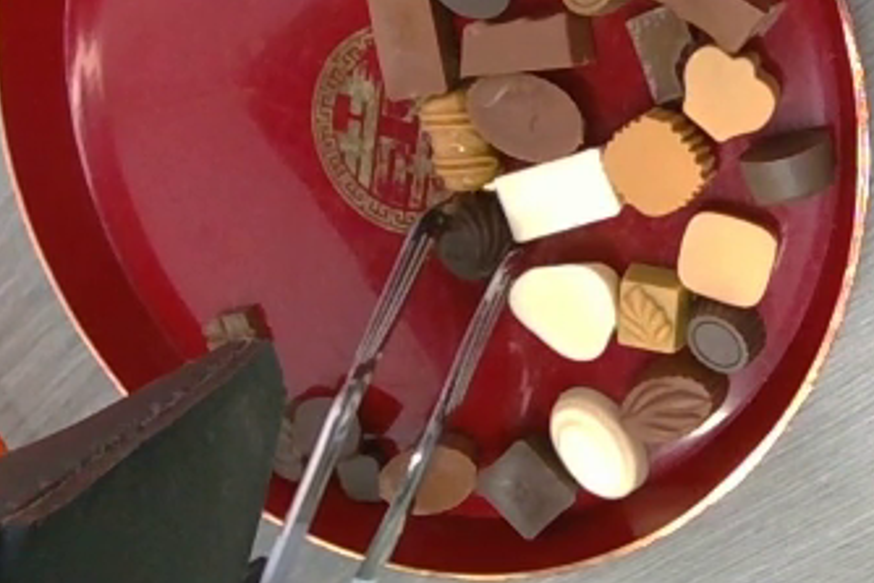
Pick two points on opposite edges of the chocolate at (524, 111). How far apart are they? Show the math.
True size ~ 2.5 cm
Opposite edges: (524, 74), (524, 160)
Apparent size = 160 - 74 = 86 px
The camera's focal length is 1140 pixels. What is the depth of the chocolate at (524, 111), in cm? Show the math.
Distance from the camera = focal length * true size / apparent size = 1140 * 2.5 / 86 = 33.1 cm
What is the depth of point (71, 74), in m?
0.408
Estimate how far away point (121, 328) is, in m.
0.421
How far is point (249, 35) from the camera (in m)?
0.381
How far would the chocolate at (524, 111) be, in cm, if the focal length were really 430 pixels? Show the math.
Distance from the camera = focal length * true size / apparent size = 430 * 2.5 / 86 = 12.5 cm
